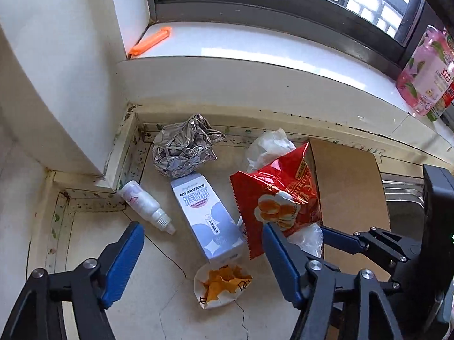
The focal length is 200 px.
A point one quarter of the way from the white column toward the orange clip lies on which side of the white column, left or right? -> right
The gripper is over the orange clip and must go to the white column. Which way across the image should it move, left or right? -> left
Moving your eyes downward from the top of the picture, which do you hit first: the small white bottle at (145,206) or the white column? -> the white column
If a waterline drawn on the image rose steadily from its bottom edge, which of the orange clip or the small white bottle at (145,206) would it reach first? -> the small white bottle
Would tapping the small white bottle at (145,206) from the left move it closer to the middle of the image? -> yes
